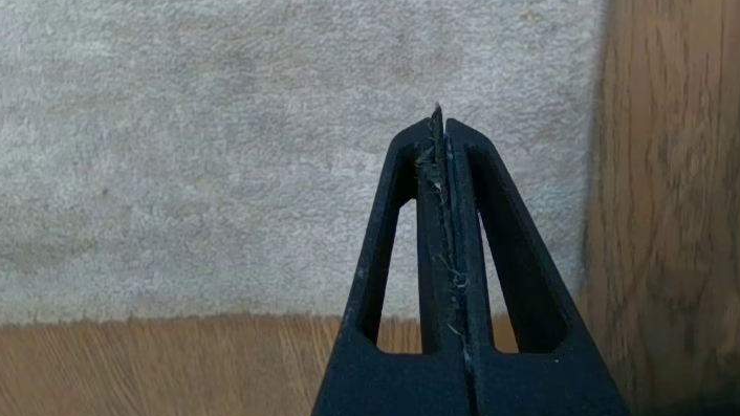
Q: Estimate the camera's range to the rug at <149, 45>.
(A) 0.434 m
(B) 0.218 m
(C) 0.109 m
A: A
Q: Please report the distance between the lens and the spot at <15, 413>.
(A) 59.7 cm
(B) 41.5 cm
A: A
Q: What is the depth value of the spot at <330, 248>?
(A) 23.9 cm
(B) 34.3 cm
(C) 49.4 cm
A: C
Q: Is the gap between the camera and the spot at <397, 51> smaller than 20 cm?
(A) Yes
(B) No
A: B
